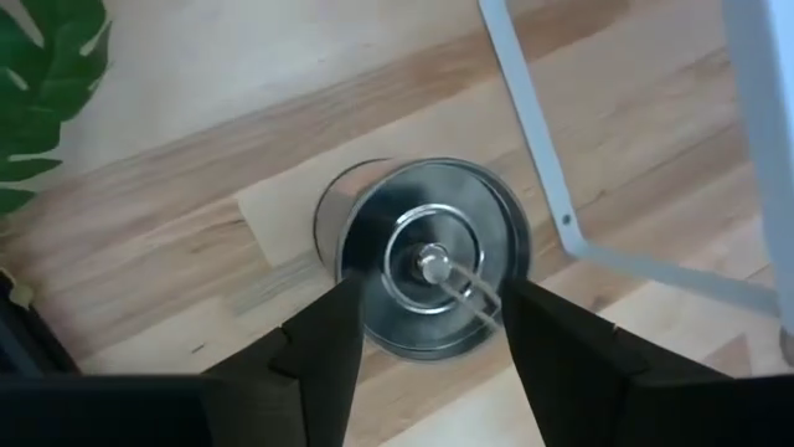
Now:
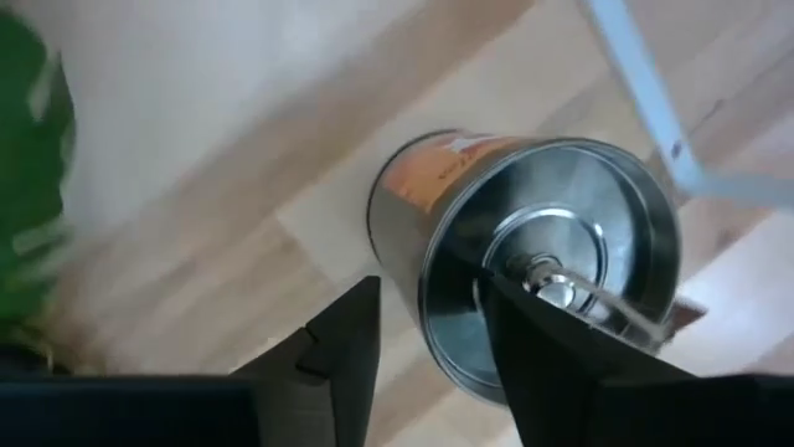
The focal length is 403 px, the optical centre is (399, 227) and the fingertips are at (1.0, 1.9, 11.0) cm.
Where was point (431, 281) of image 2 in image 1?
[346, 244]
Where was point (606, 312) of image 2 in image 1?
[478, 300]
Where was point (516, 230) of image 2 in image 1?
[416, 221]
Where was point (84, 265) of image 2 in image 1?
[54, 198]
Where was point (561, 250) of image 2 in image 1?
[448, 242]
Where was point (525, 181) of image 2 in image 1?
[426, 186]
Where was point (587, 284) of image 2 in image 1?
[466, 272]
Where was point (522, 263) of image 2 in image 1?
[419, 248]
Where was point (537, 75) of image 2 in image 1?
[469, 135]
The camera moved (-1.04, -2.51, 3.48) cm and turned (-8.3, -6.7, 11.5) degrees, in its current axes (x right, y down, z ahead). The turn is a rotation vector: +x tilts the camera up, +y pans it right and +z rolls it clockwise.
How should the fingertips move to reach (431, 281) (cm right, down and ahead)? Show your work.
In image 1: (346, 244)
Lens distortion: small
Corrected for the turn = (346, 244) rotated by (8.3, 6.7, -11.5) degrees = (392, 191)
Parallax in y = 191 − 281 = -90 px
Pixels from centre = 191 − 227 = -36 px
Depth = (focal length × move down − pixels from centre × move ahead) ÷ parallax = (403 × (-2.51) − (-36) × 3.48) ÷ (-90) = (-1011.53 − (-125.28)) ÷ (-90) = -886.25 ÷ (-90) = 9.8 cm
Right of the camera = (x − centre x) × depth ÷ focal length = (431 − 399) × 9.8 ÷ 403 = 0.8 cm
Down from the camera = (y − centre y) × depth ÷ focal length = (281 − 227) × 9.8 ÷ 403 = 1.3 cm
From the fingertips = (right, down, depth) − fingertips = (0.8, 1.3, 9.8) − (1.0, 1.9, 11.0) = (-0.2, -0.6, -1.2) cm
Between the fingers? yes
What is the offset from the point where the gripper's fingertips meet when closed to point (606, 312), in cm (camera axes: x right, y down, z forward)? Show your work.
In image 1: (478, 300)
Lens distortion: small
Corrected for the turn = (478, 300) rotated by (8.3, 6.7, -11.5) degrees = (534, 220)
Parallax in y = 220 − 312 = -92 px
Pixels from centre = 220 − 227 = -7 px
Depth = (focal length × move down − pixels from centre × move ahead) ÷ parallax = (403 × (-2.51) − (-7) × 3.48) ÷ (-92) = (-1011.53 − (-24.36)) ÷ (-92) = -987.17 ÷ (-92) = 10.7 cm
Right of the camera = (x − centre x) × depth ÷ focal length = (606 − 399) × 10.7 ÷ 403 = 5.5 cm
Down from the camera = (y − centre y) × depth ÷ focal length = (312 − 227) × 10.7 ÷ 403 = 2.3 cm
From the fingertips = (right, down, depth) − fingertips = (5.5, 2.3, 10.7) − (1.0, 1.9, 11.0) = (4.5, 0.4, -0.3) cm
Between the fingers? maybe
